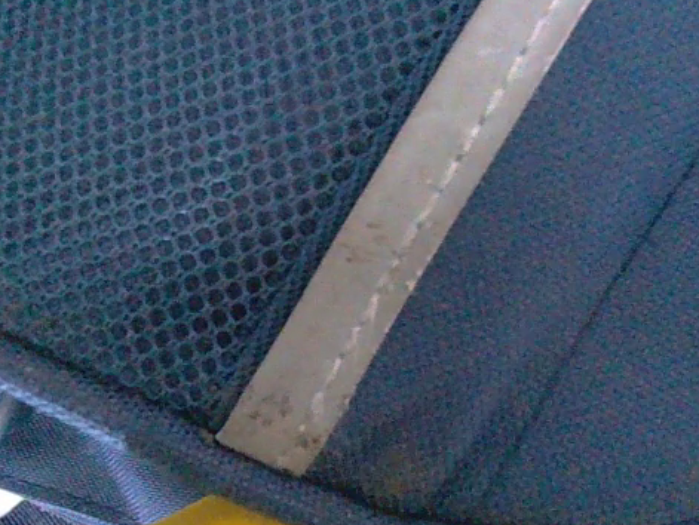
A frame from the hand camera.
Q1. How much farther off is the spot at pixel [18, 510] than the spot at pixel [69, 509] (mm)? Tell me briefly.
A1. 24 mm farther.

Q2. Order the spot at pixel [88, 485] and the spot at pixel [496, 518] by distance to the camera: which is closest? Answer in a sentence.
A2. It's the spot at pixel [496, 518].

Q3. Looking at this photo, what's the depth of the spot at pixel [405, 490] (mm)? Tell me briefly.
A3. Roughly 75 mm from the viewpoint.

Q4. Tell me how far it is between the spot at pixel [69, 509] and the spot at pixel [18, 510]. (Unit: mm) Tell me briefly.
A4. Looks like 38 mm.

